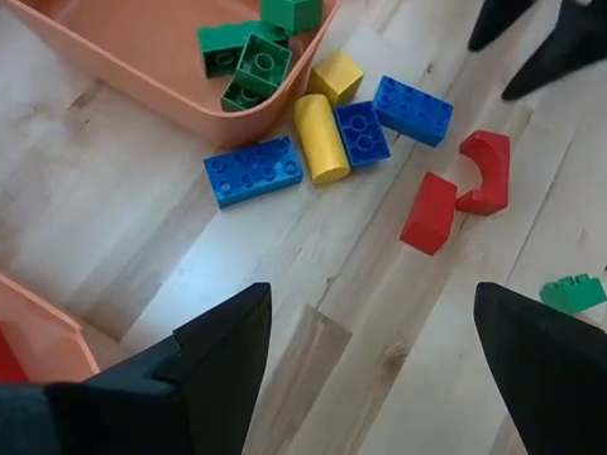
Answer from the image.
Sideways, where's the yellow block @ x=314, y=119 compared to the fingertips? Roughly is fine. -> Left by 1 inch
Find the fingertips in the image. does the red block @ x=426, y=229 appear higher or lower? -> Higher
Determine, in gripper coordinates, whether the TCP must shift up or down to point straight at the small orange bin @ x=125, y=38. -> Up
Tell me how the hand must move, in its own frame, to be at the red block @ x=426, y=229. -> Right by 2.2 inches / down by 1.8 inches / forward by 7.4 inches
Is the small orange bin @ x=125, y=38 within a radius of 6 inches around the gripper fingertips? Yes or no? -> No
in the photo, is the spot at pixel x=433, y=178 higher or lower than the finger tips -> Higher
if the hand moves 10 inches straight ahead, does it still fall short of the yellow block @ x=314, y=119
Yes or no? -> No
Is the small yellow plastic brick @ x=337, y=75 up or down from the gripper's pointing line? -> Up
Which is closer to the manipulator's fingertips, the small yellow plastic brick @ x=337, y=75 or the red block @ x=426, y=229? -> The red block
